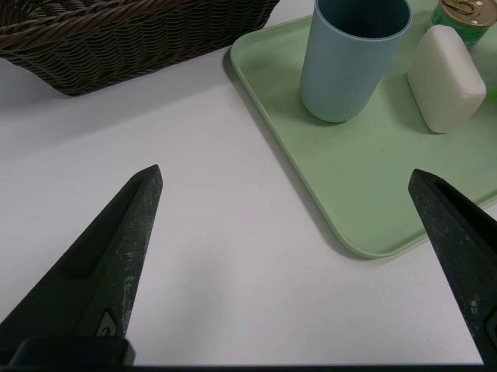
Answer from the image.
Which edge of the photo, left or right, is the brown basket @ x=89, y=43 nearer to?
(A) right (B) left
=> B
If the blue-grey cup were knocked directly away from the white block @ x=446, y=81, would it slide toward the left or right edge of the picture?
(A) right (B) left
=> B
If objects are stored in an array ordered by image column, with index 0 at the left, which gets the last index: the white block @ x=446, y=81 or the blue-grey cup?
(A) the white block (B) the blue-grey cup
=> A
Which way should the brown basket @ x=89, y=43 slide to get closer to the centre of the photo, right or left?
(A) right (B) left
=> A
